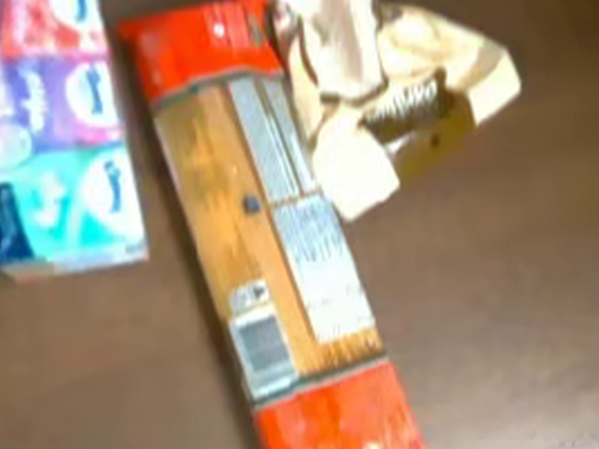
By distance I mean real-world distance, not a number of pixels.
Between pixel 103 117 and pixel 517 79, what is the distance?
0.271 m

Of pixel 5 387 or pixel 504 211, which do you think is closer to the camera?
pixel 5 387

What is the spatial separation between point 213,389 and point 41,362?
93 millimetres

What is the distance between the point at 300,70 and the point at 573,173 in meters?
0.201

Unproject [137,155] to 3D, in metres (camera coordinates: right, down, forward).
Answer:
(-0.096, -0.041, 0.439)

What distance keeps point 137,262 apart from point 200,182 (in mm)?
59

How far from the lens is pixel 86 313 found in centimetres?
40.5

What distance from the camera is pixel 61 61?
38.1cm

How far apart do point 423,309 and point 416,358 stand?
31 mm

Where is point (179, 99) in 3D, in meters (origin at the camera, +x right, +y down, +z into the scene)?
(-0.068, -0.072, 0.422)

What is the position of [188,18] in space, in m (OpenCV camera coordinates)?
(-0.064, -0.120, 0.428)

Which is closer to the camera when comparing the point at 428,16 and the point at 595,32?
the point at 428,16

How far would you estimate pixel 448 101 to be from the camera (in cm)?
46.3

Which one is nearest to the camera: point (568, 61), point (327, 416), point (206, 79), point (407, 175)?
point (327, 416)

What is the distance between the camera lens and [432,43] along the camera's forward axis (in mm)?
469

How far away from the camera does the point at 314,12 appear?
47.3 cm

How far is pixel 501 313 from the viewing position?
17.75 inches

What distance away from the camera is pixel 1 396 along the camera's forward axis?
0.385m

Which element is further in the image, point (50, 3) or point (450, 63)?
point (450, 63)

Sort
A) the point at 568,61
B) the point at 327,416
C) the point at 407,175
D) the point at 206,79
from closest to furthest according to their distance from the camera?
the point at 327,416, the point at 206,79, the point at 407,175, the point at 568,61

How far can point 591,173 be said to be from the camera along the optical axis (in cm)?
49.6

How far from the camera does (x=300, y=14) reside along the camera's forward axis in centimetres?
47.5

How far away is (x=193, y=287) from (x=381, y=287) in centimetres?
11.3
